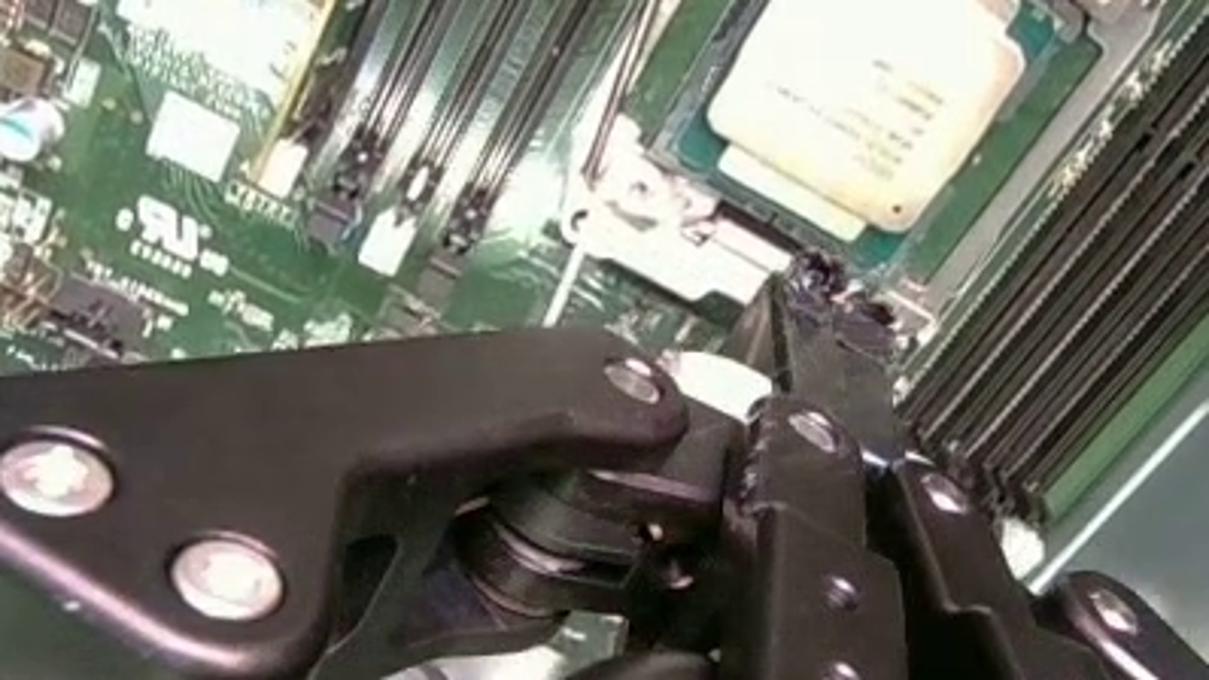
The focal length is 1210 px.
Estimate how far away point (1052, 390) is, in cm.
23.7
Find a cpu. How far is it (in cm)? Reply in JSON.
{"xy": [870, 68], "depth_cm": 19.8}
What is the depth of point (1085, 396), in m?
0.239
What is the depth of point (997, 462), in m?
0.243
